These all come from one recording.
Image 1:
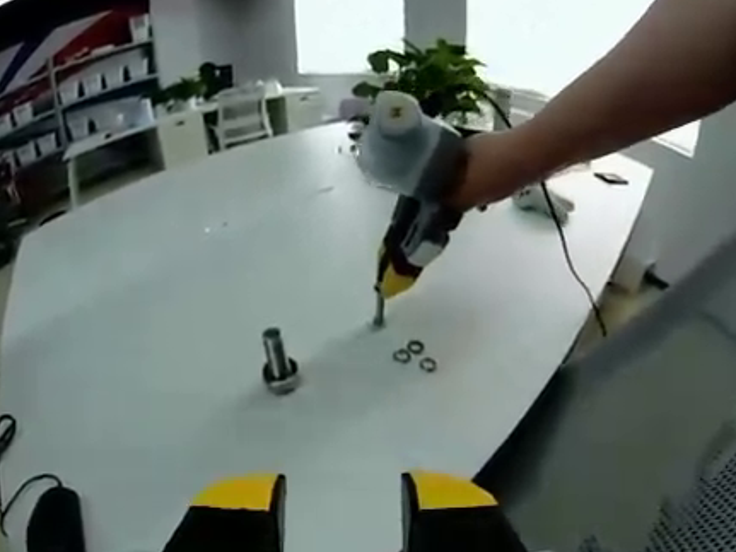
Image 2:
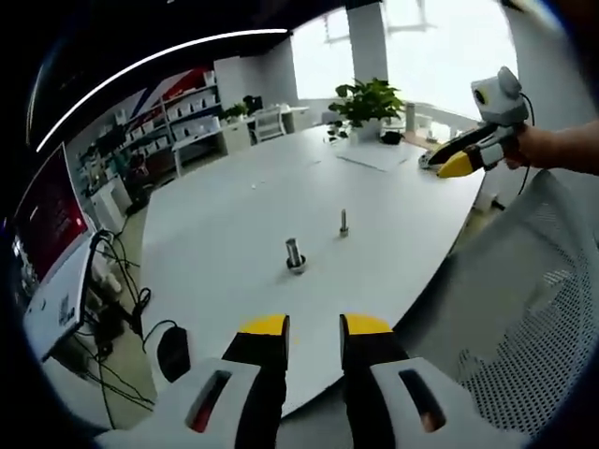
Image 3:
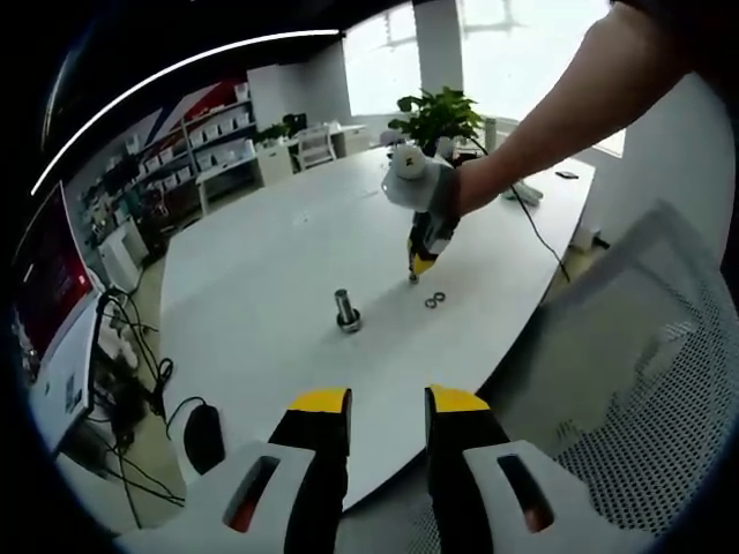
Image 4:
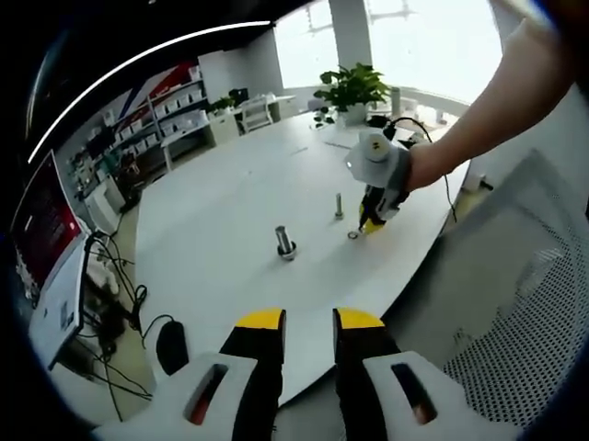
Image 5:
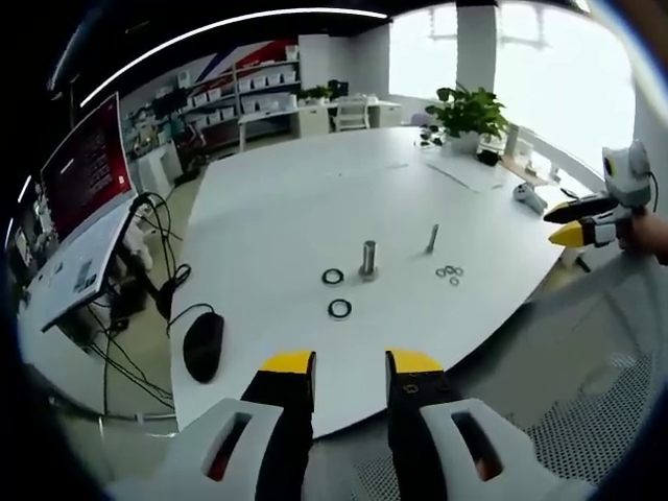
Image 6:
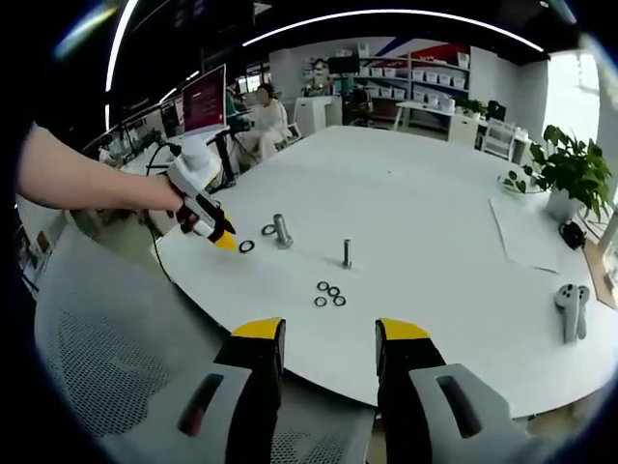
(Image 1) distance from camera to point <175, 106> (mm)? 2940 millimetres
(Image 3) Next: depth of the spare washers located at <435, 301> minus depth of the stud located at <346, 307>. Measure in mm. 54 millimetres
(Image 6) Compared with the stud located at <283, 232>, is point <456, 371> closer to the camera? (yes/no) yes
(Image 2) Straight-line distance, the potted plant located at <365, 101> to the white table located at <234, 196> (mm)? 805 millimetres
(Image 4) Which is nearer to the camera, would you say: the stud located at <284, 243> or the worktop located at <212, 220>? the stud
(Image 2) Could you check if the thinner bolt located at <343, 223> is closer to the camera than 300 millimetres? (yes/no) no
